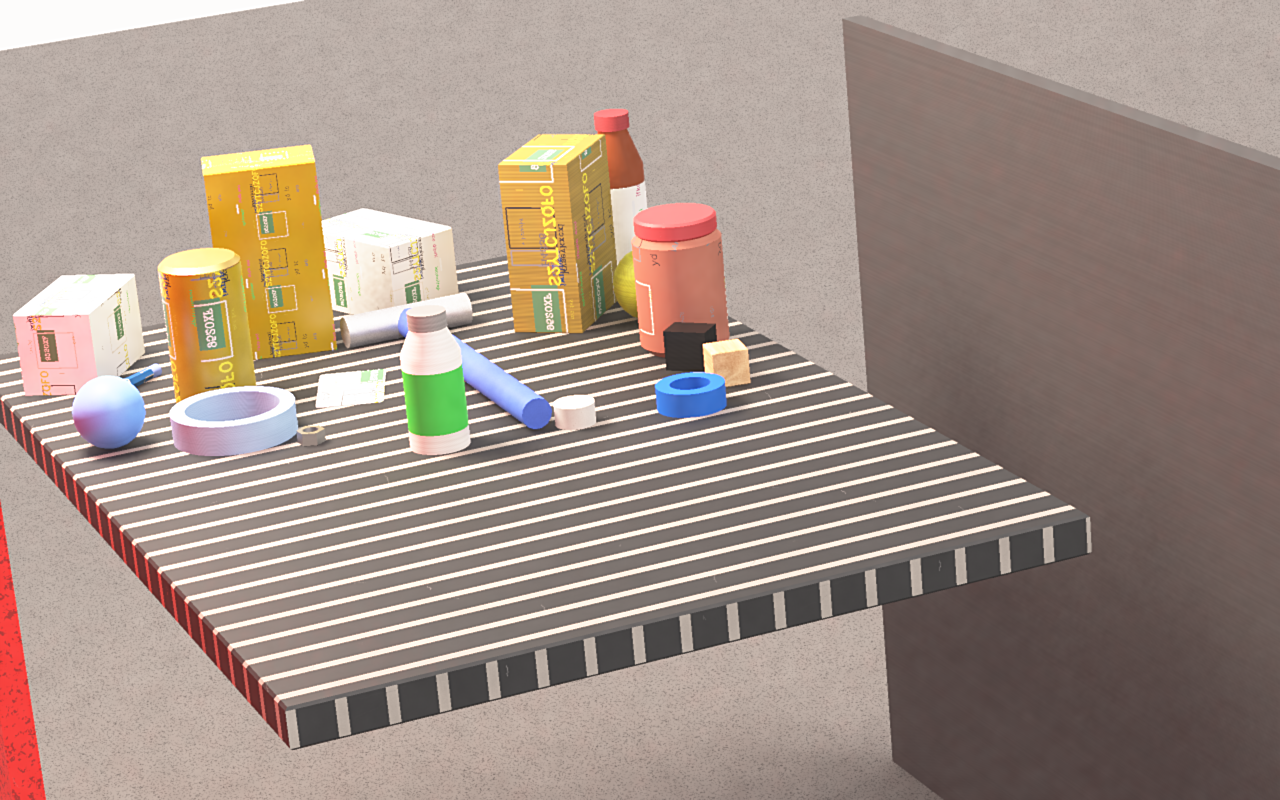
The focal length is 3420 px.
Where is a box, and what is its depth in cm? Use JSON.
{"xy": [559, 232], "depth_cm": 284.8}
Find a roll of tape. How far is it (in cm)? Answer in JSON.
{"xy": [690, 395], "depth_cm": 263.0}
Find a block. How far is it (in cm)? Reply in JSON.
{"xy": [728, 361], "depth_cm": 269.4}
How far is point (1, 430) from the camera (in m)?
4.745
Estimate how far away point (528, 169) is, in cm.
283.8
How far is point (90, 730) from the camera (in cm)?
370.3
